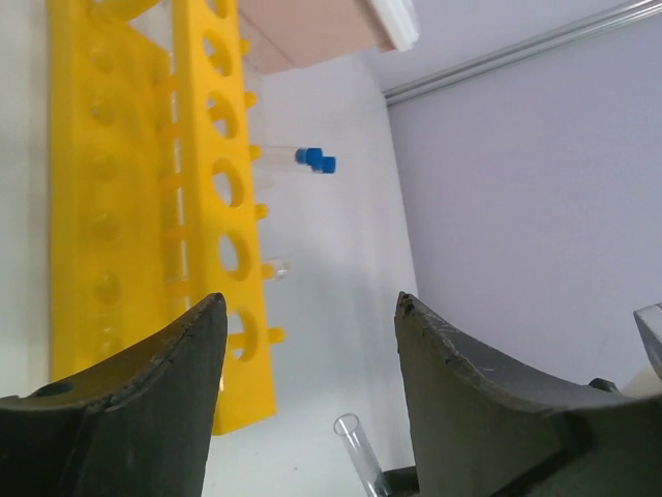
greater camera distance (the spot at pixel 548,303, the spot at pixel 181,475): the spot at pixel 548,303
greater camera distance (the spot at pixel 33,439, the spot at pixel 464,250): the spot at pixel 464,250
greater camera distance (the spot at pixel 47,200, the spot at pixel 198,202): the spot at pixel 47,200
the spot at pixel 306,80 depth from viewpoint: 552 mm
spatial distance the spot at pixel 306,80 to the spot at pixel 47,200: 408 mm
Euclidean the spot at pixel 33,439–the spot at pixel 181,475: 56 mm
